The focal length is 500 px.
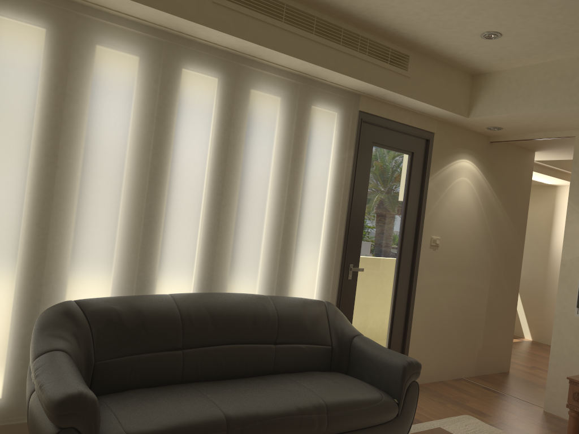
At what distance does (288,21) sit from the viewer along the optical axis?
3707 millimetres

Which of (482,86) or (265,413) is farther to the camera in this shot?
(482,86)

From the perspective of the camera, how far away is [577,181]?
4.56m

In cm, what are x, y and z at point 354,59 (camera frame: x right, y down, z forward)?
(50, -120, 382)

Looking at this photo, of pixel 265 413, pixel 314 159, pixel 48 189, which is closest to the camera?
pixel 265 413

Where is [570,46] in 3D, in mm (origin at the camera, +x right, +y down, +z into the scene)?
(2092, -1272, 3729)

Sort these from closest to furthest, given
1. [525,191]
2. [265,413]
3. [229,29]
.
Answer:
[265,413] → [229,29] → [525,191]

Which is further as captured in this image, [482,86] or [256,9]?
[482,86]

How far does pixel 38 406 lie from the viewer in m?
2.32

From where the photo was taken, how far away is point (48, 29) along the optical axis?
2865 millimetres

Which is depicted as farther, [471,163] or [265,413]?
[471,163]

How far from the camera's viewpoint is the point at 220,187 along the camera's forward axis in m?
3.55

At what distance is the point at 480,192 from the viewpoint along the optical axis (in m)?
5.34

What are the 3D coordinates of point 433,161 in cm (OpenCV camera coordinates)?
(140, -54, 487)

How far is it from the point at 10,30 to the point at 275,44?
159 cm

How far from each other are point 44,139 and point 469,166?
4004mm

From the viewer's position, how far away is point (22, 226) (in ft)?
9.37

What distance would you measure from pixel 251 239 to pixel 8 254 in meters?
1.58

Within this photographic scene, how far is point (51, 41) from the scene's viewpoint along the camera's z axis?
9.44 feet

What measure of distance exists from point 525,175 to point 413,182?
6.18 ft

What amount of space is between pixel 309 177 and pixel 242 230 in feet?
2.38

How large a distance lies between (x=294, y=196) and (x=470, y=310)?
105 inches

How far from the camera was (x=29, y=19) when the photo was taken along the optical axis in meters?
2.81
